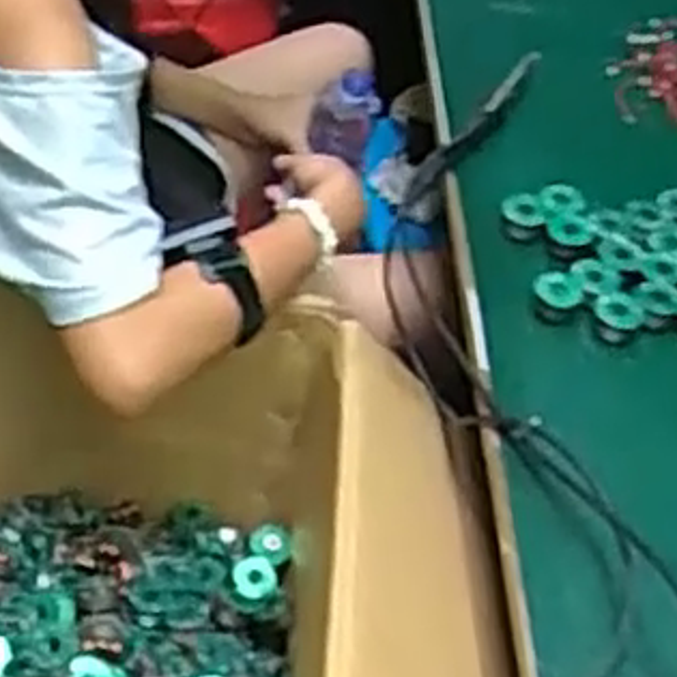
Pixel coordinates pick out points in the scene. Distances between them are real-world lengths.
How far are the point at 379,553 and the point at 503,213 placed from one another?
26.4cm

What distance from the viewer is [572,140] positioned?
44.72 inches

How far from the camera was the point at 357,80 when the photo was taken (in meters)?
1.341

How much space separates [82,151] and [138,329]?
127 mm

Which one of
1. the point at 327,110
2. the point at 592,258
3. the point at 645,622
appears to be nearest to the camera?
the point at 645,622

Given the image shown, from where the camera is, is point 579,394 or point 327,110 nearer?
point 579,394

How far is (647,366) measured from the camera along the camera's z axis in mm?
986

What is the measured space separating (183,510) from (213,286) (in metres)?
0.273

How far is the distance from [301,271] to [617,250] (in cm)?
23.1

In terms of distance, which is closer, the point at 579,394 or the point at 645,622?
the point at 645,622

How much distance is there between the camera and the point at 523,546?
888 mm

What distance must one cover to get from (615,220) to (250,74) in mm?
586

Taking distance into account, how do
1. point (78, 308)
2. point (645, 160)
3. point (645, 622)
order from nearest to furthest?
point (645, 622)
point (78, 308)
point (645, 160)

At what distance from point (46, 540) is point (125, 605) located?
0.110 meters

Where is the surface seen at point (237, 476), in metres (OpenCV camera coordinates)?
(-0.084, 0.113, 1.159)

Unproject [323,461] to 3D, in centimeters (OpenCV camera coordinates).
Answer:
(-1.3, 9.9, 114.1)

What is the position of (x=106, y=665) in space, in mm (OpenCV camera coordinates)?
(-161, 225, 971)

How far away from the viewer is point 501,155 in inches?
43.65

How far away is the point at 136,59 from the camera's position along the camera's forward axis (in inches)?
39.08

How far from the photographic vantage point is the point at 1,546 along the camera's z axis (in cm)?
110.5

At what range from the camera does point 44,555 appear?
3.597 feet

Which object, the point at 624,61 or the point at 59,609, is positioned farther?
the point at 624,61

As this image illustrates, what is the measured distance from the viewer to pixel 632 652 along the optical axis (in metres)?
0.810
